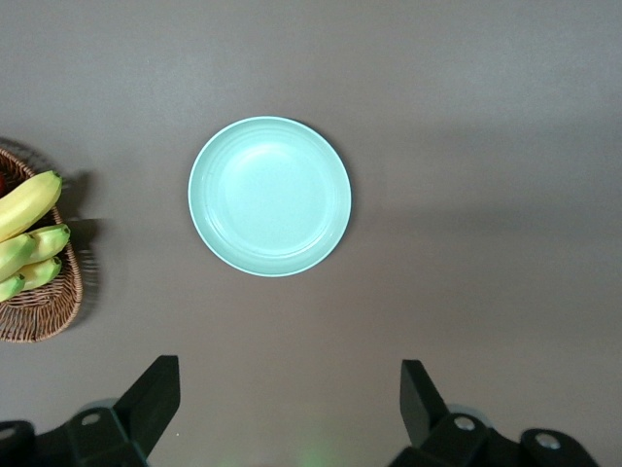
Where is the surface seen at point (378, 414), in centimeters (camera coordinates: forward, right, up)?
(59.0, 10.2, -27.9)

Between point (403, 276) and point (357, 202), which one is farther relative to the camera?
point (403, 276)

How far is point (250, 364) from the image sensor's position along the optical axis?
56.5 cm

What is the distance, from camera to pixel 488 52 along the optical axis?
0.425 m

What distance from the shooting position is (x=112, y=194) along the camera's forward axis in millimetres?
486

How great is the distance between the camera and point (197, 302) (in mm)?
533

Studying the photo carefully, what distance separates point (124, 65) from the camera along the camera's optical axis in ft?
1.433

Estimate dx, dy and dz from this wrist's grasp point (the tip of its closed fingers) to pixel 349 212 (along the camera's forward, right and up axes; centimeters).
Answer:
(29.6, 5.3, 9.3)

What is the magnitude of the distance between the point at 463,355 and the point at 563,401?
0.183 metres

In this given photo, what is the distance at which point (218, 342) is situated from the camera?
55.4 cm

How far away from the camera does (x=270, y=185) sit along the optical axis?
474 millimetres

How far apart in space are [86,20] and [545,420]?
32.91 inches

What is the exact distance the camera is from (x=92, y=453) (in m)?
0.085

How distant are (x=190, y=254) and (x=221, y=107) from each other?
0.644 feet

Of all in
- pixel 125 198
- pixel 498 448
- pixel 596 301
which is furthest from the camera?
pixel 596 301

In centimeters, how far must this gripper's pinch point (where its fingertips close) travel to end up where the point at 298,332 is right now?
38.8

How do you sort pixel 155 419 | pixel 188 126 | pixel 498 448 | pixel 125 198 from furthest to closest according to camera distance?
pixel 125 198, pixel 188 126, pixel 155 419, pixel 498 448

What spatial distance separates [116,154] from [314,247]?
0.276m

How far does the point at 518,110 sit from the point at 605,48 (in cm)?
10.8

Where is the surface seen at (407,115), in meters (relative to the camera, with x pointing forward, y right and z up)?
(0.448, 0.112, 0.146)

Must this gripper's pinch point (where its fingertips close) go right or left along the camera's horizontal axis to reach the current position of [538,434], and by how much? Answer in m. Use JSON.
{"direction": "right", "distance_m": 0.070}

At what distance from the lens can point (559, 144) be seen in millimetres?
456

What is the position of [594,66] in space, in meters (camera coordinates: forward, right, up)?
(0.428, 0.321, 0.196)

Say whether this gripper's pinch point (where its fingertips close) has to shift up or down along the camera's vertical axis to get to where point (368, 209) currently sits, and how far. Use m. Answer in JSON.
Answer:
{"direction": "up", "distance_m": 0.098}

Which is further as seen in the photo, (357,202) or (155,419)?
(357,202)

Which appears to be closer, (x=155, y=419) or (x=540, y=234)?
(x=155, y=419)

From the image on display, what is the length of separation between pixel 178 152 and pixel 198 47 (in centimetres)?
12.4
